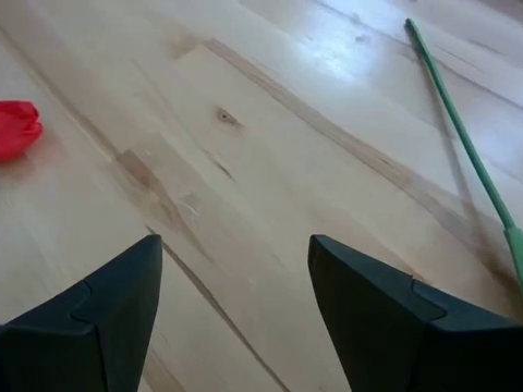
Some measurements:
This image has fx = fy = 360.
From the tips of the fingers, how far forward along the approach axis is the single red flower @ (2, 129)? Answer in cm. 11.5 cm.
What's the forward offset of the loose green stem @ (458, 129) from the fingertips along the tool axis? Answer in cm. Around 12.1 cm forward.
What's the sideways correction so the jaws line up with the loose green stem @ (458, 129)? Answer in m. Estimate: 0.142 m to the right.
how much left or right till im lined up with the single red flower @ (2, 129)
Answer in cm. About 13.4 cm to the left.
